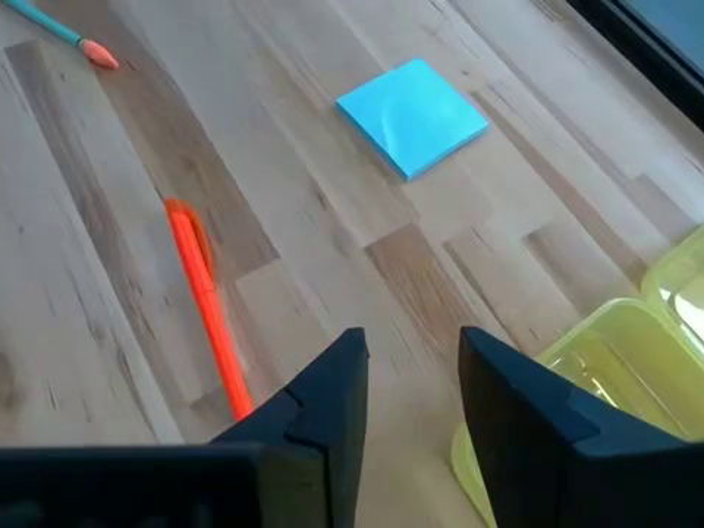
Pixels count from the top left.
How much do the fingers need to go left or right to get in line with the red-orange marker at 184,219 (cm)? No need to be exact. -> 12 cm left.
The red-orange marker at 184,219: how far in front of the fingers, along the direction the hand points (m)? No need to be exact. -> Approximately 0.17 m.
